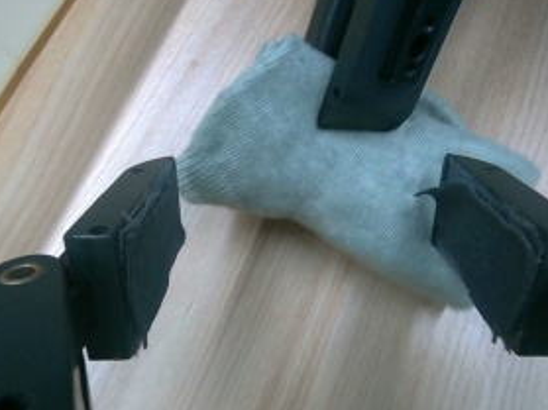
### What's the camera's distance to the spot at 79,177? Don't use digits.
fourteen centimetres

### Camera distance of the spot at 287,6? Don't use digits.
fifteen centimetres

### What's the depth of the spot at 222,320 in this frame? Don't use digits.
twelve centimetres

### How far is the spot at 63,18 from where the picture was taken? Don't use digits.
sixteen centimetres

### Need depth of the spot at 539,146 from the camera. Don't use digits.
thirteen centimetres

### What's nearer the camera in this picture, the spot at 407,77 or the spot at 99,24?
the spot at 407,77

